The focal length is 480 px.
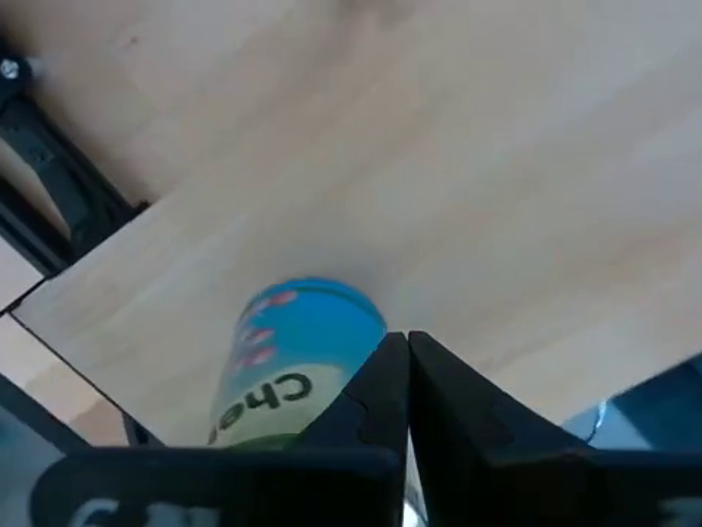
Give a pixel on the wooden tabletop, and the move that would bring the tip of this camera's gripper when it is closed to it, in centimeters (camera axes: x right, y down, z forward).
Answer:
(499,174), offset (4.5, -5.4, 7.1)

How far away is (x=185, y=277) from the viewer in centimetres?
19.4

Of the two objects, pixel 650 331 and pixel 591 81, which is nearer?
pixel 591 81

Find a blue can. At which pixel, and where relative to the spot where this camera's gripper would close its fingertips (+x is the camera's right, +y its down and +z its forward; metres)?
(287,359), offset (-0.031, 0.009, 0.037)

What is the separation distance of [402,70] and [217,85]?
7.01 inches

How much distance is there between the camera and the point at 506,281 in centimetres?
20.0

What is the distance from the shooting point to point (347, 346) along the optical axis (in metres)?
0.16

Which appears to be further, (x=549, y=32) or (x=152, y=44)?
(x=152, y=44)

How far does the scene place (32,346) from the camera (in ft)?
1.23

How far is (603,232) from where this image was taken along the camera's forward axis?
0.19 meters

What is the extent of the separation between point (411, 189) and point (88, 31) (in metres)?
0.24

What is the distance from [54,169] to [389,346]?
0.934 ft

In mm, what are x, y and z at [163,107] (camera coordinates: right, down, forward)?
(-121, -100, 306)

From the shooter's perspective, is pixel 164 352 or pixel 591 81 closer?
pixel 591 81

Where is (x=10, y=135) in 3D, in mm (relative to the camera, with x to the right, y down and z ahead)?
(-206, -77, 287)

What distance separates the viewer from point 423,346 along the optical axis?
0.10m

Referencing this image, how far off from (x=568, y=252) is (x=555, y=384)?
0.227 ft

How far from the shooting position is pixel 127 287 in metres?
0.20

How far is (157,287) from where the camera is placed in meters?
0.20
